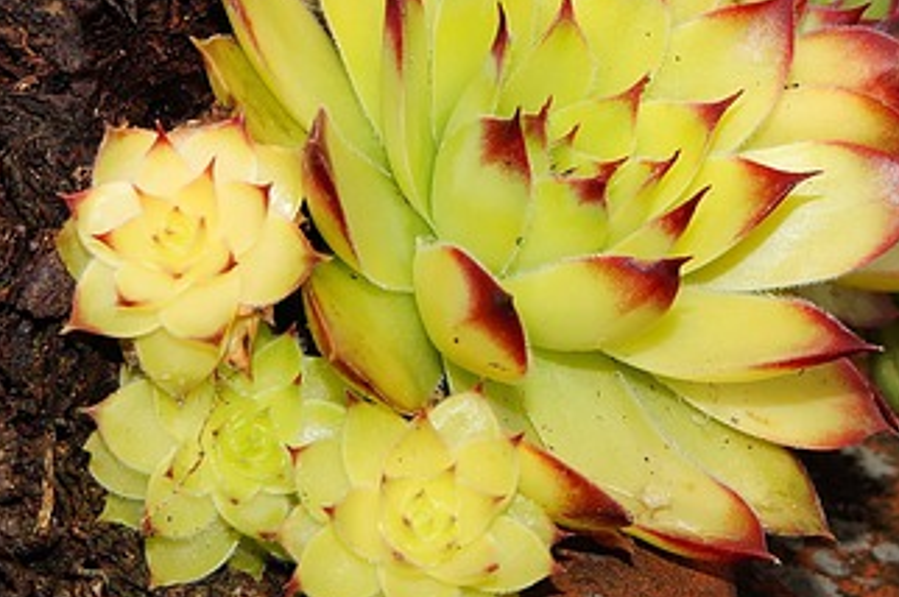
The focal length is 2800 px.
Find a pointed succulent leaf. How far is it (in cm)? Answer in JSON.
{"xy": [637, 458], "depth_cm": 28.6}
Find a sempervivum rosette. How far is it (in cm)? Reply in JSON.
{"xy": [579, 154], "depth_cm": 28.6}
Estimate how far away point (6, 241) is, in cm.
28.6
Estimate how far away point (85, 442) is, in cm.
28.8
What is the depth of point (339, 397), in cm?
28.8
